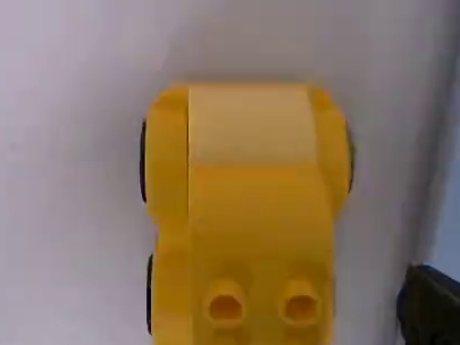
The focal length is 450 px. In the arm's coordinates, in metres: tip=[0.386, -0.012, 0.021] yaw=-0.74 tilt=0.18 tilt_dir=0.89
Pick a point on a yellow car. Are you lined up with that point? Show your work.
Yellow car: pixel (256, 205)
Going straight down, the gripper lands at: (192, 293)
Gap right in the picture ≈ 0.014 m
Gap up in the picture ≈ 0.018 m
Picture right, in the arm's axes = (cos(yaw), sin(yaw)) = (cos(-0.74), sin(-0.74)) = (0.738, -0.674)
Picture up, in the arm's axes = (-sin(yaw), cos(yaw)) = (0.674, 0.738)
Move = gap right × picture right + gap up × picture up = 0.014 × (0.738, -0.674) + 0.018 × (0.674, 0.738) = (0.022, 0.004) m
Goal = tip + move = (0.386, -0.012) + (0.022, 0.004) = (0.408, -0.008) m
Distance to move = √(0.022² + 0.004²) = 0.022 m
Lined up (within 0.02 m)? 0.022 ≥ 0.02, so no
